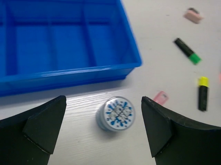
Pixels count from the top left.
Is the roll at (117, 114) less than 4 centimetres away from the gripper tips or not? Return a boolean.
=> false
